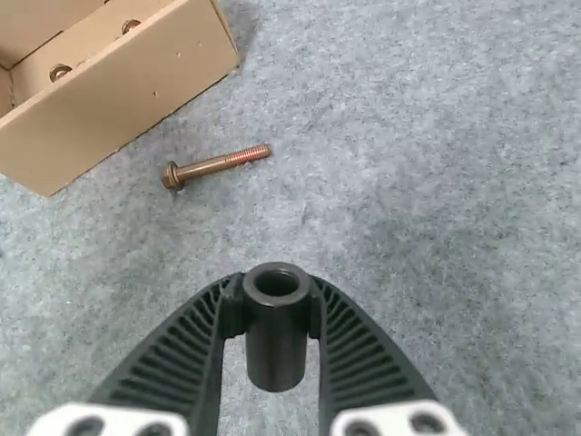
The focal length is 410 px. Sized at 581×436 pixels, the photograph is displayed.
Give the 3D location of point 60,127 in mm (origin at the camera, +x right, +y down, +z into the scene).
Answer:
(-164, -62, 282)

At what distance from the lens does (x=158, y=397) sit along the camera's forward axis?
0.266 feet

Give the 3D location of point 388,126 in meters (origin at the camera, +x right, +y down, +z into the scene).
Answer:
(0.058, -0.060, 0.267)

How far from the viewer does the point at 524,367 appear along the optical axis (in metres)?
0.194

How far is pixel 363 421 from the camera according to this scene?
0.075 meters

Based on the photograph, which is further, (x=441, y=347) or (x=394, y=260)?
(x=394, y=260)

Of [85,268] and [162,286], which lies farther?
[85,268]

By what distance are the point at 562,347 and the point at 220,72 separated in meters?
0.282

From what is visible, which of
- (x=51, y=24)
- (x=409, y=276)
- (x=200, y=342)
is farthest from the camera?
(x=51, y=24)

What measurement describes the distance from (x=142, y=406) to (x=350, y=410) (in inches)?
1.57

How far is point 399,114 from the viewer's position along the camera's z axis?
0.269 metres

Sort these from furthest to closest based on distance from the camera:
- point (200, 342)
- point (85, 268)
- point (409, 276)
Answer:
point (85, 268), point (409, 276), point (200, 342)

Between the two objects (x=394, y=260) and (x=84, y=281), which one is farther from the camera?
(x=84, y=281)

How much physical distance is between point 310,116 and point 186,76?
9.9 centimetres

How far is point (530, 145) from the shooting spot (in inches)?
9.40

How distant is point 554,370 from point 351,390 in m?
0.155

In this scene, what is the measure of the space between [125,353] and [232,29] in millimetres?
262

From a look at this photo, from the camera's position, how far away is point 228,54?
0.308m

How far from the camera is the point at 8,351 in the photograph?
26.8 centimetres

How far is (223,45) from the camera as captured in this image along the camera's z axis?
11.84 inches

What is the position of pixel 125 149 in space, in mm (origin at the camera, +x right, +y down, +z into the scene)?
(-135, -54, 320)

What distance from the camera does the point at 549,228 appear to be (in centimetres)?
21.7

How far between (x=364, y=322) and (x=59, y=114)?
26.3cm
